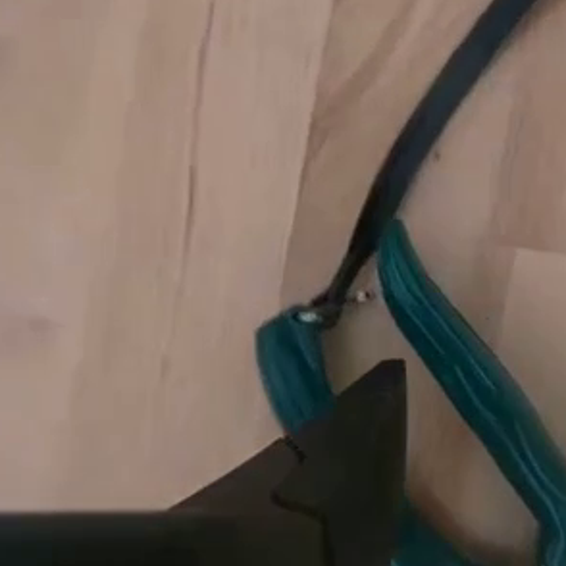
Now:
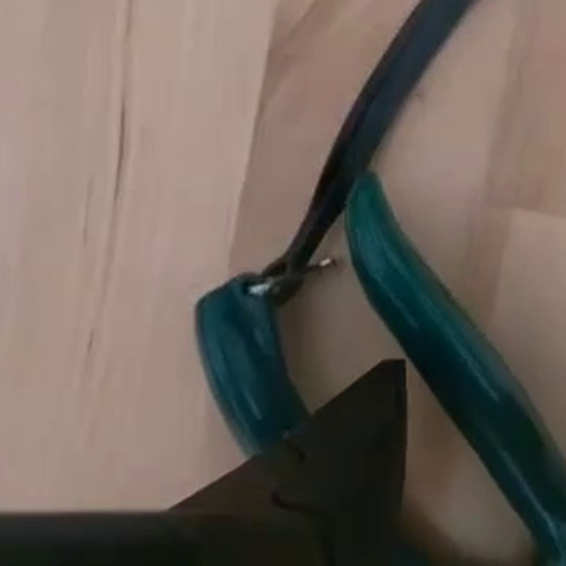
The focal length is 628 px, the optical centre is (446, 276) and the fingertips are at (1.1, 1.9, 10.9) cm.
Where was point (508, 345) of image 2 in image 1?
[513, 360]
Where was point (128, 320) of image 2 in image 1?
[197, 346]
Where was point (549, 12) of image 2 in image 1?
[541, 86]
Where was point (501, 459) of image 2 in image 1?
[508, 451]
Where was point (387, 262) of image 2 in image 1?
[411, 291]
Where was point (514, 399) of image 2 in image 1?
[518, 404]
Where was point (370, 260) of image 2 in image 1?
[397, 290]
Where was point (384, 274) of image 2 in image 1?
[407, 301]
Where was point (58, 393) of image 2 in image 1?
[138, 407]
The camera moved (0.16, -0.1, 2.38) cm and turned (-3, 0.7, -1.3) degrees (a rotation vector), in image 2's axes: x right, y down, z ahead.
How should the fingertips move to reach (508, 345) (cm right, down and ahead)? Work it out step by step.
Same point in image 1: (513, 360)
Lens distortion: small
With the camera's turn undone = (513, 360) rotated by (3, -0.7, 1.3) degrees = (503, 328)
Parallax in y = 328 − 345 = -17 px
Pixels from centre = 328 − 276 = 52 px
Depth = (focal length × move down − pixels from centre × move ahead) / parallax = (628 × (-0.1) − 52 × 2.38) / (-17) = (-62.8 − 123.76) / (-17) = -186.56 / (-17) = 11.0 cm
Right of the camera = (x − centre x) × depth / focal length = (508 − 446) × 11.0 / 628 = 1.1 cm
Down from the camera = (y − centre y) × depth / focal length = (345 − 276) × 11.0 / 628 = 1.2 cm
From the fingertips = (right, down, depth) − fingertips = (1.1, 1.2, 11.0) − (1.1, 1.9, 10.9) = (0.0, -0.7, 0.1) cm
Between the fingers? yes
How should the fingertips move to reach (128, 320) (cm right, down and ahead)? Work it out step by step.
Same point in image 1: (197, 346)
Lens distortion: small
With the camera's turn undone = (197, 346) rotated by (3, -0.7, 1.3) degrees = (188, 307)
Parallax in x = 188 − 128 = 60 px
Pixels from centre = 188 − 446 = -258 px
Depth = (focal length × move right − pixels from centre × move ahead) / parallax = (628 × 0.16 − (-258) × 2.38) / 60 = (100.48 − (-614.04)) / 60 = 714.52 / 60 = 11.9 cm
Right of the camera = (x − centre x) × depth / focal length = (128 − 446) × 11.9 / 628 = -6.0 cm
Down from the camera = (y − centre y) × depth / focal length = (320 − 276) × 11.9 / 628 = 0.8 cm
From the fingertips = (right, down, depth) − fingertips = (-6.0, 0.8, 11.9) − (1.1, 1.9, 10.9) = (-7.1, -1.1, 1.0) cm
Between the fingers? no
